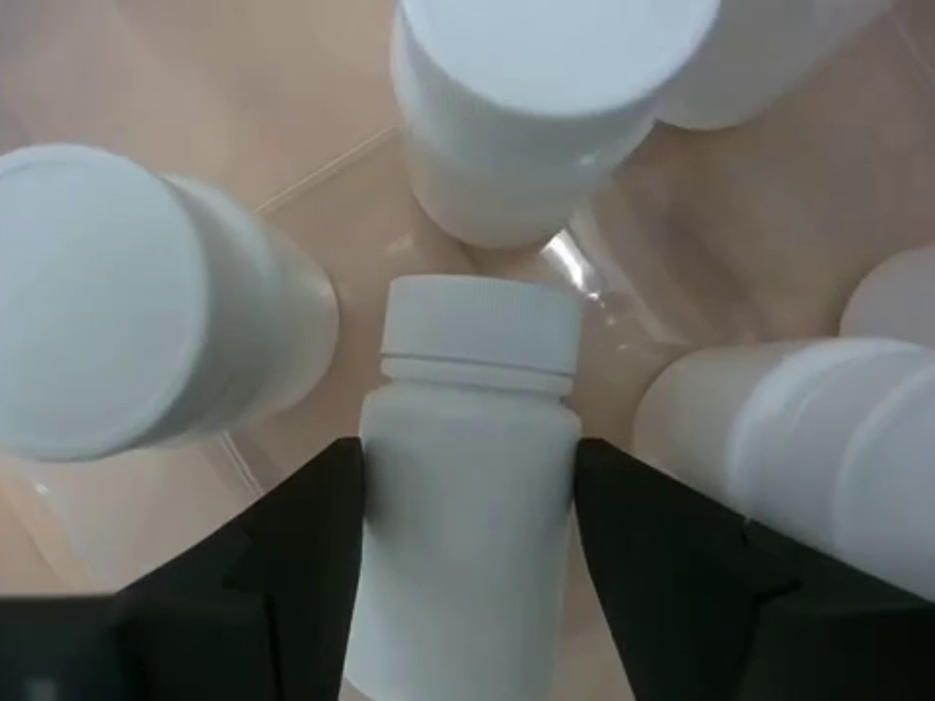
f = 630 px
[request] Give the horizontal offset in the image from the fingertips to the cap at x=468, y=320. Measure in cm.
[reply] Measured sideways from the fingers, the position of the cap at x=468, y=320 is 0.1 centimetres left.
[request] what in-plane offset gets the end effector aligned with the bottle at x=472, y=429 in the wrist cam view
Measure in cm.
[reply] Depth aside, aligning with the bottle at x=472, y=429 needs a move of 0.1 centimetres left and 0.9 centimetres up.
